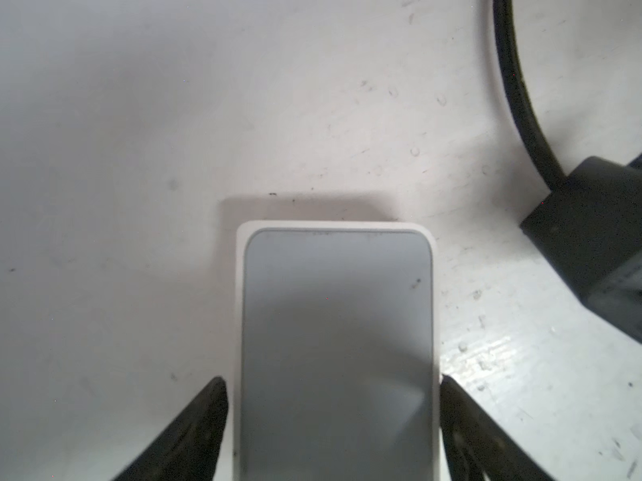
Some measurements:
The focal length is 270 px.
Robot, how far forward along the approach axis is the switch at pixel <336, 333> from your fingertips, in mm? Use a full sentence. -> Measured along the approach axis, the fingertips are short of the switch at pixel <336, 333> by 6 mm.
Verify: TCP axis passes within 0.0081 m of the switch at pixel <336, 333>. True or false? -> False
